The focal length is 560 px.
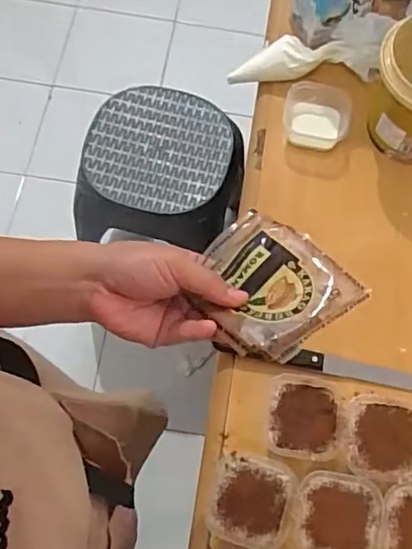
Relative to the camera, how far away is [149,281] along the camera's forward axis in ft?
1.238

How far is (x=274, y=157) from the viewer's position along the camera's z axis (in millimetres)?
713

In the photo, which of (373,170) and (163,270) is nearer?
(163,270)

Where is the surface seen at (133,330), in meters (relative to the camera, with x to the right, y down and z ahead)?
(-0.049, 0.039, 0.383)

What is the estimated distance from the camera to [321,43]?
759 millimetres

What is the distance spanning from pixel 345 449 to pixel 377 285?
20.5 cm

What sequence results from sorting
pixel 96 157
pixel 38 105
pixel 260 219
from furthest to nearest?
1. pixel 38 105
2. pixel 96 157
3. pixel 260 219

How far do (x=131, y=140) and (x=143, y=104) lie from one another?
0.278ft

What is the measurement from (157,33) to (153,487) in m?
1.292

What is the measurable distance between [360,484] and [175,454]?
79.4cm

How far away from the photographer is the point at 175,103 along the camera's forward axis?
1.086 m

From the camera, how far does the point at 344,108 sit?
70.6cm

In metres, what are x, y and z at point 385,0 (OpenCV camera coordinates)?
(0.255, -0.385, 0.805)

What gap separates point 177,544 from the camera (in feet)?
3.835

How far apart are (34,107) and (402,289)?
4.472ft

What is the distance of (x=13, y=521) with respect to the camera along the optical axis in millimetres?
275

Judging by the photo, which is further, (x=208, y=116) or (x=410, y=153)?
(x=208, y=116)

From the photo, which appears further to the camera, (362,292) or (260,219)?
(260,219)

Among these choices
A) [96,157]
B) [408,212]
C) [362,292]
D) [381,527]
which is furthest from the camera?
[96,157]

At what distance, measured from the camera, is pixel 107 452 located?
472 millimetres

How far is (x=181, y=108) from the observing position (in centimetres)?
107.7

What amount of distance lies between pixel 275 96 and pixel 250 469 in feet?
1.524

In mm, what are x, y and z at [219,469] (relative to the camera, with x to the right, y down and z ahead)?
(13, 183, 510)
